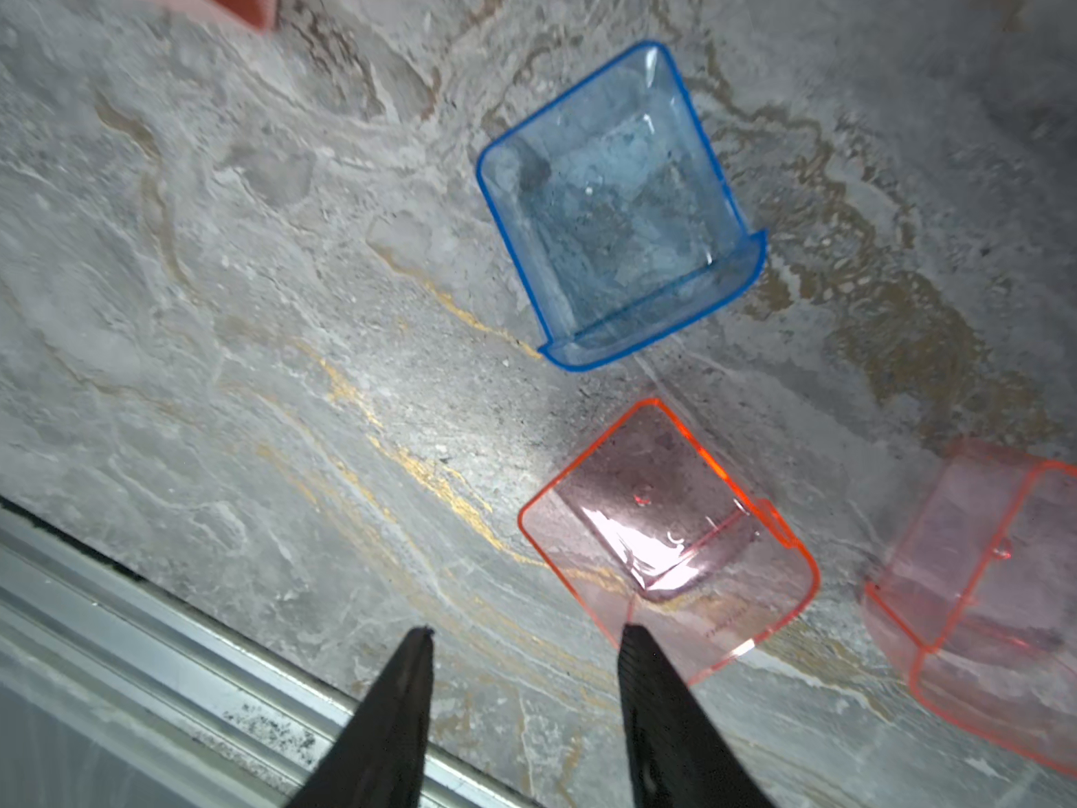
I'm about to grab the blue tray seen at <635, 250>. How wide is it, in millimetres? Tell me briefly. The width across the blue tray seen at <635, 250> works out to 61 mm.
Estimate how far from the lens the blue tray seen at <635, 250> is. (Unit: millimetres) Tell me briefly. Measured from the camera, the blue tray seen at <635, 250> is 134 mm away.
